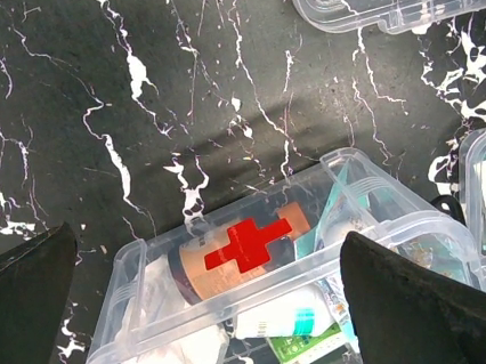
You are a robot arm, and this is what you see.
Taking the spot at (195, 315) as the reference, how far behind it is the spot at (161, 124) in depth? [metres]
0.081 m

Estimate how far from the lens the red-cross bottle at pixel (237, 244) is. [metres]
0.281 m

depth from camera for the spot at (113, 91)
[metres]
0.289 m

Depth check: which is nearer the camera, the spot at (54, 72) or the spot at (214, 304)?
the spot at (214, 304)

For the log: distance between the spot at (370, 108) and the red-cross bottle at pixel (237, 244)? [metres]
0.135 m

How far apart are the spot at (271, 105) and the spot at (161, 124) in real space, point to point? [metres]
0.076 m

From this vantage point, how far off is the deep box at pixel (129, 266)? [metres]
0.303 m

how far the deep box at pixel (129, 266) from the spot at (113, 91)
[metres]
0.118 m

